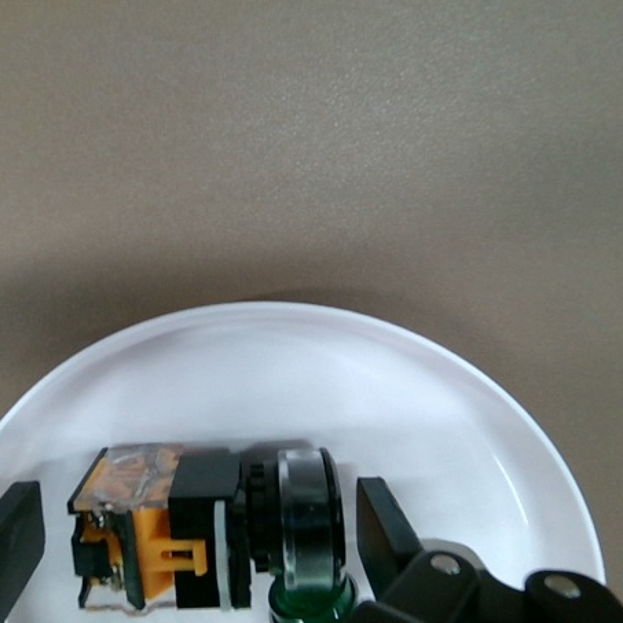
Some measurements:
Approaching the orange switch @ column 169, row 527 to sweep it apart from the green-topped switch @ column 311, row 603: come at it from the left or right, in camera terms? Right
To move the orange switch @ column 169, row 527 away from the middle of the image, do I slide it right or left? Left
